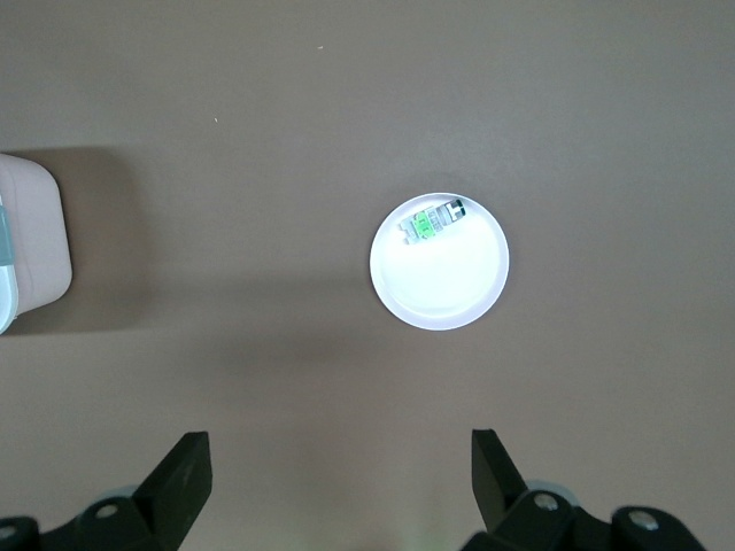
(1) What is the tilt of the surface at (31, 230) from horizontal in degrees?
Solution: 80
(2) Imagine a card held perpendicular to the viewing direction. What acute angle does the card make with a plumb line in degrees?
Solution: 81
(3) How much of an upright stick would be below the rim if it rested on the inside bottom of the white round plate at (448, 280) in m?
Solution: 0.015
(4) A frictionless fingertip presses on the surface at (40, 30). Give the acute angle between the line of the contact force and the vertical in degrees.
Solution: 0
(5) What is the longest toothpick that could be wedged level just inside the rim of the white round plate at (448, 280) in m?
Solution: 0.171
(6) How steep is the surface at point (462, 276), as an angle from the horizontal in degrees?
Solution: 3
